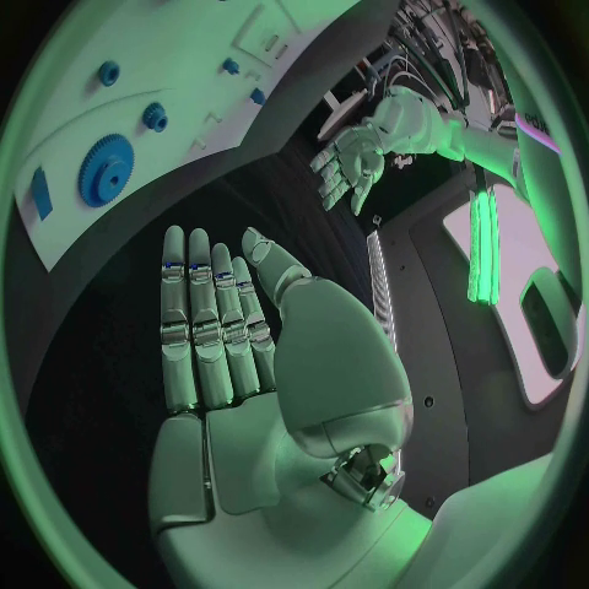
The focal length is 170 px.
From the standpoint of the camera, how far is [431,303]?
1313 millimetres

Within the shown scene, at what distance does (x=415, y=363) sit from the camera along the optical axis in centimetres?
116.8

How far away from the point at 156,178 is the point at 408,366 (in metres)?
1.753

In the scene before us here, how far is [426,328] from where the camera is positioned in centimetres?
124.3

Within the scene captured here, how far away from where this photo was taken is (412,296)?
152.9 cm

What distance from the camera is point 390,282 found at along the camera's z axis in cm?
186.3

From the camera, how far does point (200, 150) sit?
213 mm

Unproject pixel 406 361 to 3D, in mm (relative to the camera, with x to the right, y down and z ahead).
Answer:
(1064, 490, 1241)

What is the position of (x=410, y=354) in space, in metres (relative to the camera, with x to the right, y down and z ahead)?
(1.110, 0.441, 1.251)

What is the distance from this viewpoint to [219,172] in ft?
1.178

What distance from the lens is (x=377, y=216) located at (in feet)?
9.122

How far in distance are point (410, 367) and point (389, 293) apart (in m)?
0.816

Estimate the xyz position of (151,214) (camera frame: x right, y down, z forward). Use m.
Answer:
(-0.242, -0.113, 0.216)

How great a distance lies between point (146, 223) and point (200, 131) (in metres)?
0.158

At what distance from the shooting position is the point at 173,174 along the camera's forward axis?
0.682 feet

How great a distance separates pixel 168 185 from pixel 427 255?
93.12 inches

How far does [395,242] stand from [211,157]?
2611mm
